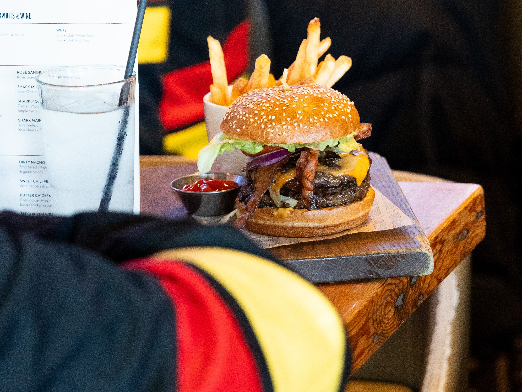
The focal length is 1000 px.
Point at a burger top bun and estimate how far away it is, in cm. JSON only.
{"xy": [291, 115], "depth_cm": 86.3}
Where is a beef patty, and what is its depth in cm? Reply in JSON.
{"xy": [323, 187], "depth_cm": 87.4}
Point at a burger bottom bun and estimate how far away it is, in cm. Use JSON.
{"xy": [308, 219], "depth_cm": 84.7}
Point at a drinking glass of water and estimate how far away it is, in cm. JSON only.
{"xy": [88, 137], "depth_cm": 76.2}
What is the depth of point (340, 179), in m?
0.87
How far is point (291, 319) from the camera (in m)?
0.56
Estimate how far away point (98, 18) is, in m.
0.81
